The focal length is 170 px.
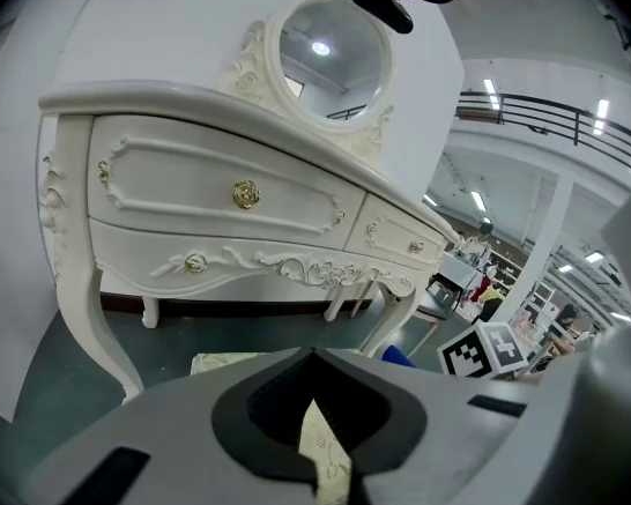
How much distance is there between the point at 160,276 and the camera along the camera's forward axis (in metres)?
0.176

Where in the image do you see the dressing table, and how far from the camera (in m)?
[223, 200], 0.184 m

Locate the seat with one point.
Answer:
(325, 459)

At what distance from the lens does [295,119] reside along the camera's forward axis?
501 millimetres

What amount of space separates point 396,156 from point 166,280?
97.0 cm

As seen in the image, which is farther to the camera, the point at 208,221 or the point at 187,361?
the point at 187,361

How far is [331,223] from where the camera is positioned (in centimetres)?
29.2

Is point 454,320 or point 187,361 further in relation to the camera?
point 454,320

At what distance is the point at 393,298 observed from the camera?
71.9cm

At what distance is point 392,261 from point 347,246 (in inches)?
6.03

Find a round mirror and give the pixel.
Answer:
(332, 61)

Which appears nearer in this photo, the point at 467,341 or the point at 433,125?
the point at 467,341

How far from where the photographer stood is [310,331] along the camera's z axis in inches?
36.40

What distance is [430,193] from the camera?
15.208ft

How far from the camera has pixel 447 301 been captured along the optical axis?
7.216 ft

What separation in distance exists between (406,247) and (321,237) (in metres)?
0.242

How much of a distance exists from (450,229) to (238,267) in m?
0.554

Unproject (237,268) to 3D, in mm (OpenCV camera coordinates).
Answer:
(-111, 22, 237)

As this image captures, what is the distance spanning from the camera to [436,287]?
2.436 meters

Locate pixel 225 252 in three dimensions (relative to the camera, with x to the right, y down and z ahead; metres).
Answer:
(-0.118, -0.001, 0.216)
